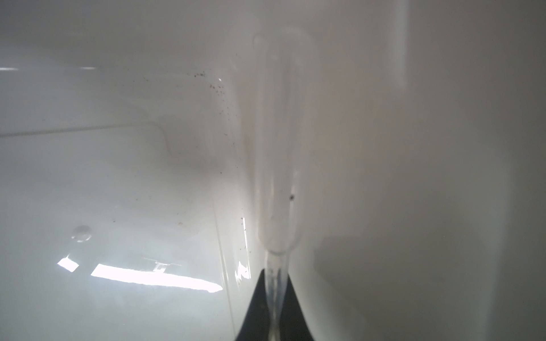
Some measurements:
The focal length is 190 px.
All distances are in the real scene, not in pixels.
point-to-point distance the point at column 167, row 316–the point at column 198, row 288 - 25mm
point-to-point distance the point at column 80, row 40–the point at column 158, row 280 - 131mm
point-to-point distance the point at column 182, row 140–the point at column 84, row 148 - 46mm
